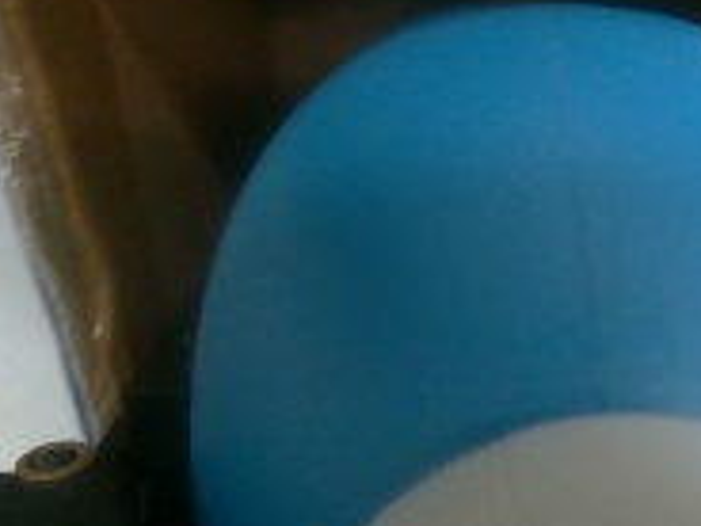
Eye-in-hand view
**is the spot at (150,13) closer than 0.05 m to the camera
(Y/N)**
N

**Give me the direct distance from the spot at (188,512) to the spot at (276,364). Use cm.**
Approximately 2.2 cm

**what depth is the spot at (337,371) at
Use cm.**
Approximately 7.7 cm

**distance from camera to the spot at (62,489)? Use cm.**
Approximately 8.2 cm

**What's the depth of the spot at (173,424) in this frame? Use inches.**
Approximately 3.6 in

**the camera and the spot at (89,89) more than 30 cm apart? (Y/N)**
N

